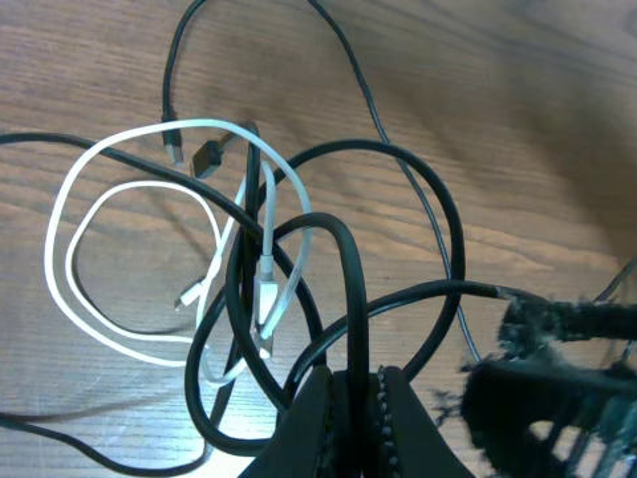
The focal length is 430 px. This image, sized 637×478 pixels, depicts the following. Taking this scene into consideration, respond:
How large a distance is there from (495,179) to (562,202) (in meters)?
0.07

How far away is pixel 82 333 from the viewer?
0.31 meters

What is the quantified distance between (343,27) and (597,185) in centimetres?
28.2

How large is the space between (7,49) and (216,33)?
0.14 metres

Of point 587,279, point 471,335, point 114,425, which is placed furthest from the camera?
point 587,279

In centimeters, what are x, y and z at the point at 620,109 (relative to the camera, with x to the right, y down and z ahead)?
(30.4, -13.1, 40.4)

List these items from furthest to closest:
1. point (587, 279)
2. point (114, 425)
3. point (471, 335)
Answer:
point (587, 279) → point (471, 335) → point (114, 425)

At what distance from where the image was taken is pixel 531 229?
378 millimetres

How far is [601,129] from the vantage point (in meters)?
0.40

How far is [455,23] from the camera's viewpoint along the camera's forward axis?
0.38 meters

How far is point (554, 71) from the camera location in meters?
0.39

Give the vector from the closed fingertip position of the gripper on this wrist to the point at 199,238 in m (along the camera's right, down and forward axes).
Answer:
(-0.095, -0.034, 0.234)

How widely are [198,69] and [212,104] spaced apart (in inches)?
1.12

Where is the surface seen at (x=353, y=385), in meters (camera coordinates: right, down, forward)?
(0.007, 0.029, 0.086)

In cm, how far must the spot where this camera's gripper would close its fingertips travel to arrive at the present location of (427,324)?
27.6

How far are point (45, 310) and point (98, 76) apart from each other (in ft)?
0.55

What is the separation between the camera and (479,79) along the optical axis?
378mm

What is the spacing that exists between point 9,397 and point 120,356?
2.74 inches

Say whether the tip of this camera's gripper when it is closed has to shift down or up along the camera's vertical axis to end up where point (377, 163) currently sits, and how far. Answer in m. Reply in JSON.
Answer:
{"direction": "up", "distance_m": 0.096}

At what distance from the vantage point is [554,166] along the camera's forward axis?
1.267 feet

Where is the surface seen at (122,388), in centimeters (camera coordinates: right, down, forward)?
(-13.6, 10.5, 31.4)

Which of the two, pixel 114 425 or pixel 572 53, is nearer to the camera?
pixel 114 425

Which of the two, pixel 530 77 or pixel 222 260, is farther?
pixel 530 77

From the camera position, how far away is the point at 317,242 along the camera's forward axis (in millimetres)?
344

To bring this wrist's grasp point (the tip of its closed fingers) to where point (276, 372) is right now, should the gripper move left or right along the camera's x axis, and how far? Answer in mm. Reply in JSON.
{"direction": "left", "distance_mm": 39}

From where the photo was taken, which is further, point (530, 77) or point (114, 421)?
point (530, 77)

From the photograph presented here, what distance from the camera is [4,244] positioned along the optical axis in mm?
308
